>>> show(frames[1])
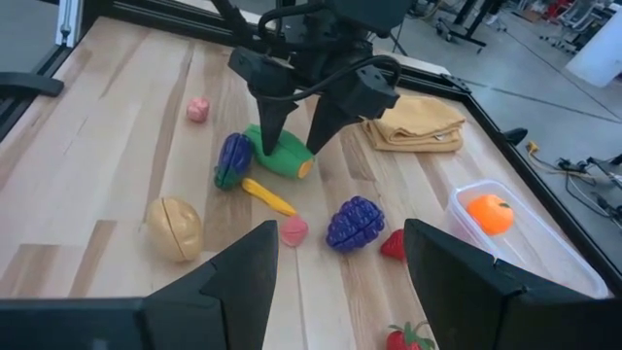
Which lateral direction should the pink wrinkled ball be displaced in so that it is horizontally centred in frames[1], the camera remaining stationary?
right
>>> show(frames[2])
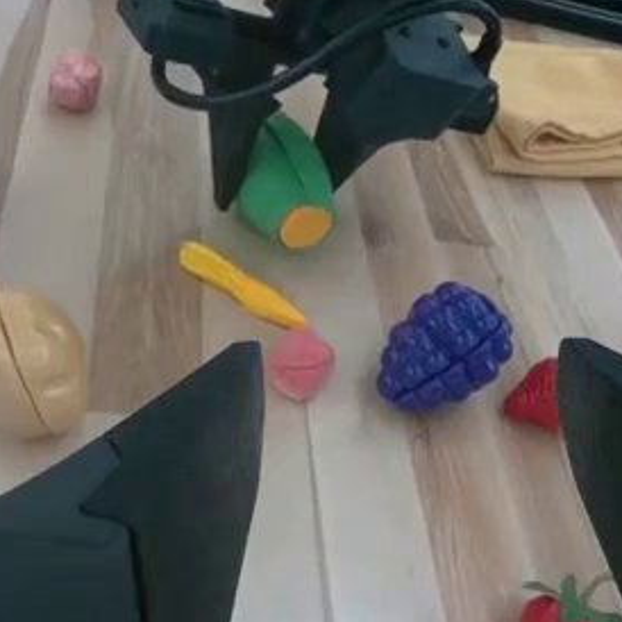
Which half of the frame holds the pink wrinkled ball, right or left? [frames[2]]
left
